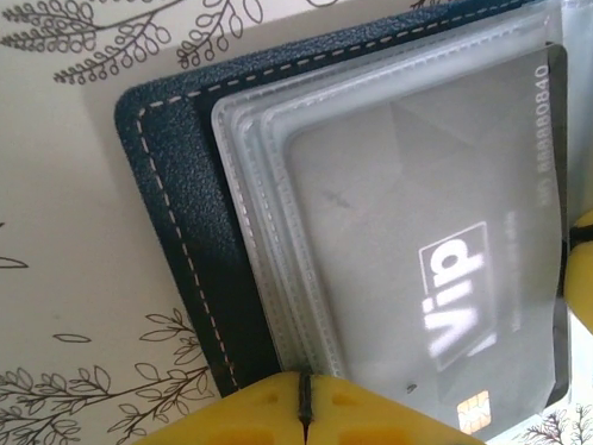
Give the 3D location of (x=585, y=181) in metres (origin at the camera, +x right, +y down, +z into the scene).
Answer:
(0.064, -0.009, 0.103)

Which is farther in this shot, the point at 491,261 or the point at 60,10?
the point at 491,261

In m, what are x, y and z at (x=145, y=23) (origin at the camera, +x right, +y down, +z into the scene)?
(-0.023, -0.031, 0.071)

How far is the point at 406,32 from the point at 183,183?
0.152 ft

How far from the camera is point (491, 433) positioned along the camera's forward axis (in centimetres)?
11.0

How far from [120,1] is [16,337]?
0.185 feet

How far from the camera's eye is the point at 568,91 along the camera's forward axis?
0.302 feet

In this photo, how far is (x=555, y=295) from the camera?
102mm

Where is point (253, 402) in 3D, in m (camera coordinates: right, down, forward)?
(-0.007, 0.030, 0.077)

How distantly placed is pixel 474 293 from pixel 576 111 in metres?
0.043

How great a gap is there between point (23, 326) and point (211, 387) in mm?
36

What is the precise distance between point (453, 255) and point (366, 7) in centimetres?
4.8

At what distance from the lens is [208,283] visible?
3.16 inches

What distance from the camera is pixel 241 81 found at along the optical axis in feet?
0.241

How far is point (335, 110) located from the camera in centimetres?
7.3

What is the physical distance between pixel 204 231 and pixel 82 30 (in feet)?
0.115

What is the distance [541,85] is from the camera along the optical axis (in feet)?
0.283

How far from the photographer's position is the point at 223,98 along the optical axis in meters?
0.072

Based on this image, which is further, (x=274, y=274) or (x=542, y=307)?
(x=542, y=307)

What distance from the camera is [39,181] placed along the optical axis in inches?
2.82
